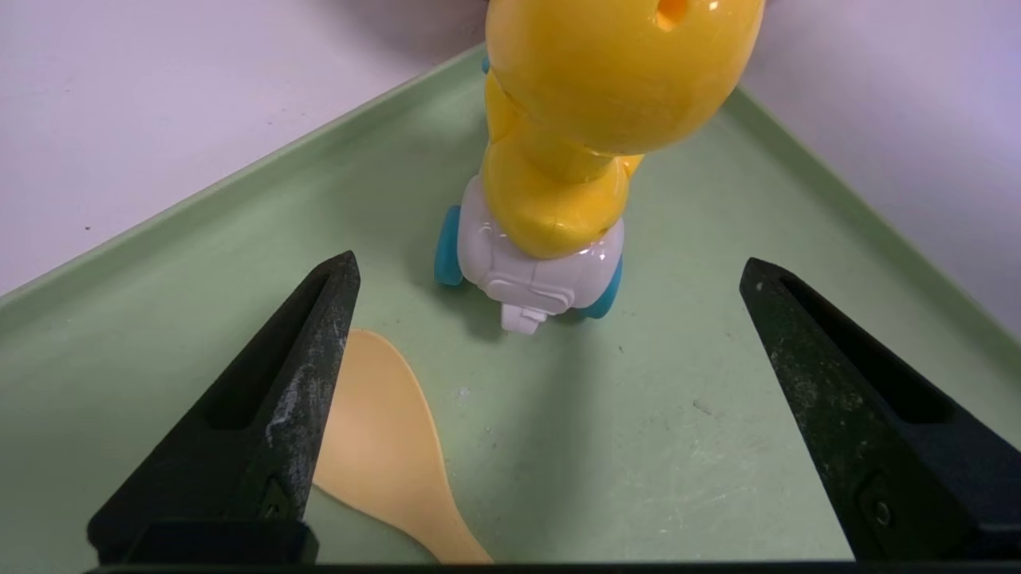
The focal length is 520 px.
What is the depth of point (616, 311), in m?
0.179
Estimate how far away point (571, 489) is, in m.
0.155
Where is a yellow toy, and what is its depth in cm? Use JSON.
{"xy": [615, 72], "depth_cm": 8.6}
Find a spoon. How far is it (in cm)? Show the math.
Pixel: (380, 471)
Edge pixels: (319, 488), (438, 439)
Apparent size = sqrt((438 - 319)^2 + (488 - 439)^2) = 129 px
Physical size ≈ 3.4 cm
Distance = focal length * physical size / apparent size = 520 * 3.4 / 129 = 13.7 cm
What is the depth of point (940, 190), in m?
0.227
